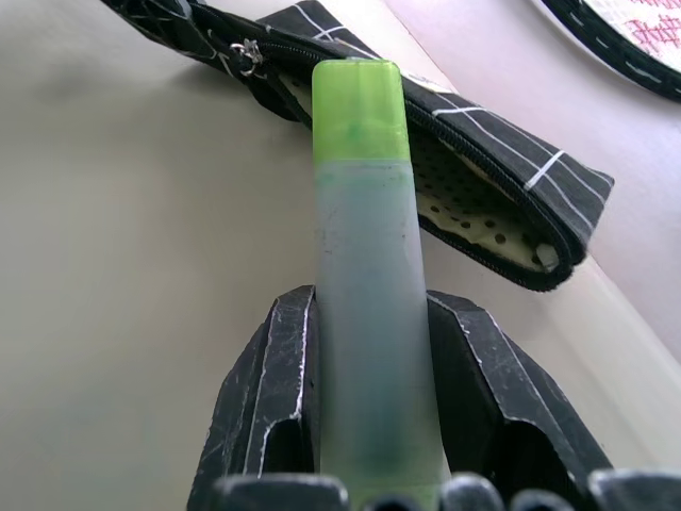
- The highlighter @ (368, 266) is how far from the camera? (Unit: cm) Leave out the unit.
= 8.9
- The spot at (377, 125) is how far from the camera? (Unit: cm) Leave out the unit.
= 9.8
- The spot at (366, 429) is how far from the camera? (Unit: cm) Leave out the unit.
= 8.0
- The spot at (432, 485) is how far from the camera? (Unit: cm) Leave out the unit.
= 7.8
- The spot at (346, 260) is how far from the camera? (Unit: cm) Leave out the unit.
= 9.0
